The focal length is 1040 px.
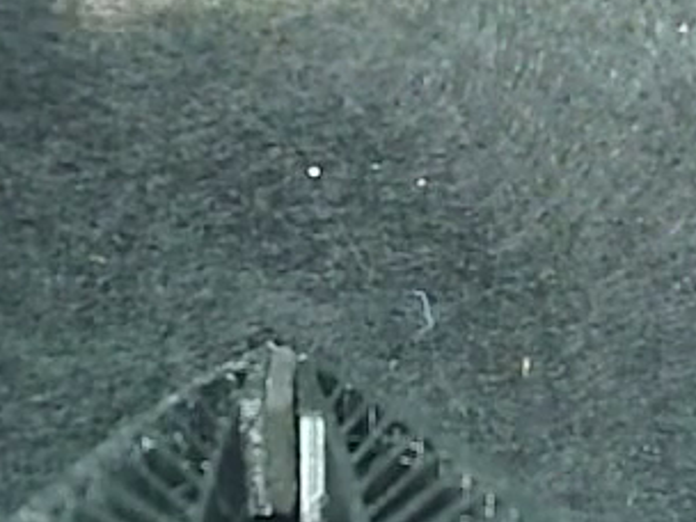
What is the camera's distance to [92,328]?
119 millimetres

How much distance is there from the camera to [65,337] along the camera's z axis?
119mm

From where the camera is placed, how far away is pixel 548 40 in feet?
0.390

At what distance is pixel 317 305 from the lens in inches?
4.79

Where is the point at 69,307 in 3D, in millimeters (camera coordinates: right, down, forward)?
(-31, 5, 118)

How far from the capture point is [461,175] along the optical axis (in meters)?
0.121

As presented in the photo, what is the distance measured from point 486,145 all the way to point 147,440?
0.050 meters

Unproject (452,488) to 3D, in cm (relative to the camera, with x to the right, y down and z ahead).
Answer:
(1.0, 2.1, 10.0)

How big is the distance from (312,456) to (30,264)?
0.038 metres

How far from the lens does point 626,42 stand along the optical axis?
12.0 cm

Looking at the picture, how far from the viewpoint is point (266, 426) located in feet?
0.380

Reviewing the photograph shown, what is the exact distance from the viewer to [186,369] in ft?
0.398

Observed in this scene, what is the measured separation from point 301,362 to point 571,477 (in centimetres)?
3.7

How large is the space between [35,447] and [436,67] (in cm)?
6.3

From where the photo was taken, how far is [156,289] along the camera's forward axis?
0.119 meters

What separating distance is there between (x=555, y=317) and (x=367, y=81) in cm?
3.6

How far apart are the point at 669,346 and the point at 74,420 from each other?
71 millimetres

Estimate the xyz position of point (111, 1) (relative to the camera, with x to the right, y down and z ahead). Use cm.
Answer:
(-2.6, -2.8, 11.2)
